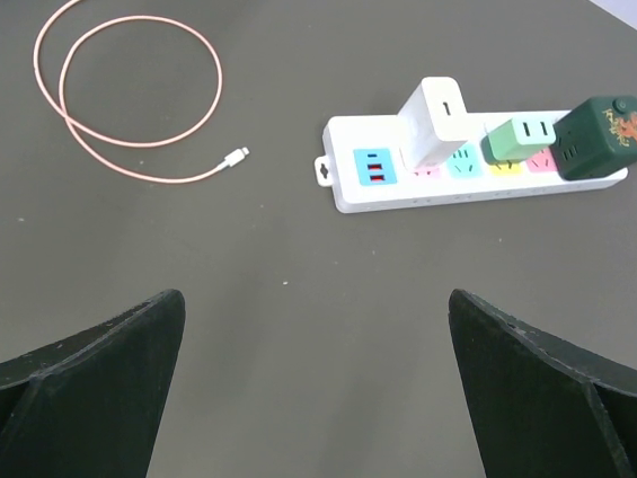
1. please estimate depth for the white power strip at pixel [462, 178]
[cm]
38.2cm
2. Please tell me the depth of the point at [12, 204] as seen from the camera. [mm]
318mm
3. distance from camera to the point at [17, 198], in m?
0.320m
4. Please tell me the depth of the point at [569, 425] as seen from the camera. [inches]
3.0in
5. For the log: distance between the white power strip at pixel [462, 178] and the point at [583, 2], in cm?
35.8cm
